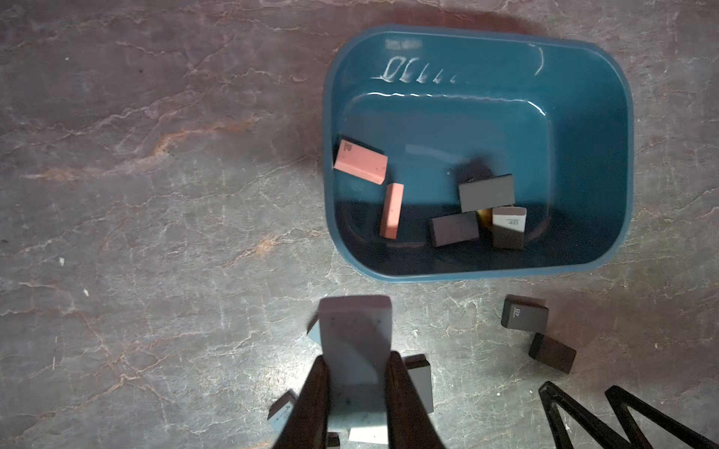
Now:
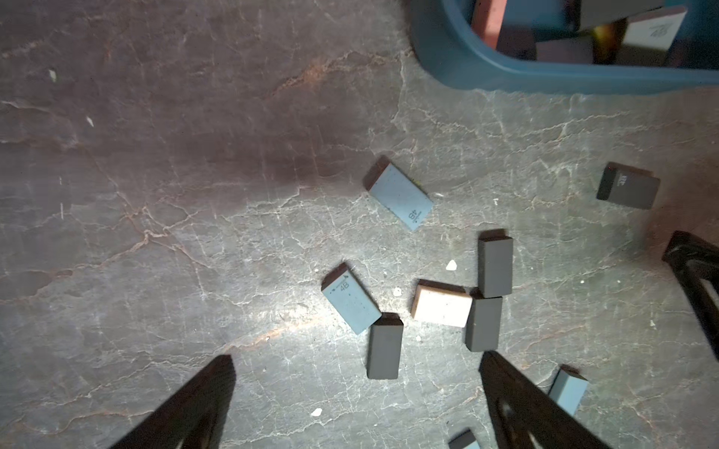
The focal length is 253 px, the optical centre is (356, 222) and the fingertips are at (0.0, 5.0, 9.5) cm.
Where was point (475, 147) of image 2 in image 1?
[395, 291]
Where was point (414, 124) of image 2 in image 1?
[344, 277]
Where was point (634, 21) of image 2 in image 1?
[496, 214]
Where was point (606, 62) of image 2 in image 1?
[487, 229]
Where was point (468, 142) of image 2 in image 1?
[389, 287]
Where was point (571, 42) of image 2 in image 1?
[459, 216]
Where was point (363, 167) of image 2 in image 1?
[304, 312]
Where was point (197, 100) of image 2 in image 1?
[171, 272]
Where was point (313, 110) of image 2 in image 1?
[263, 273]
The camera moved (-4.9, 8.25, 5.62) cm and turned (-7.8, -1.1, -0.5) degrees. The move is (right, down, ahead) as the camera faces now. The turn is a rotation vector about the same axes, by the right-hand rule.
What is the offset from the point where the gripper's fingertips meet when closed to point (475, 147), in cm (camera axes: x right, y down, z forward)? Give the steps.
Same point in image 1: (395, 291)
Lens distortion: small, but non-square pixels can throw off triangulation
Depth by eye ≈ 19.3 cm
Right of the camera ≈ 9.1 cm
Down from the camera ≈ -5.4 cm
Offset = (right, down, depth) - fingertips = (9.1, -5.4, 19.3) - (0.0, 5.0, 9.5) = (9.1, -10.4, 9.8) cm
Would closing now pinch that exact spot? no
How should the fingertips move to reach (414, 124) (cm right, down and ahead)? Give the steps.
Same point in image 1: (344, 277)
Lens distortion: small, but non-square pixels can throw off triangulation
Depth by eye ≈ 18.4 cm
Right of the camera ≈ 4.2 cm
Down from the camera ≈ -6.7 cm
Offset = (right, down, depth) - fingertips = (4.2, -6.7, 18.4) - (0.0, 5.0, 9.5) = (4.2, -11.7, 8.9) cm
Would closing now pinch that exact spot? no
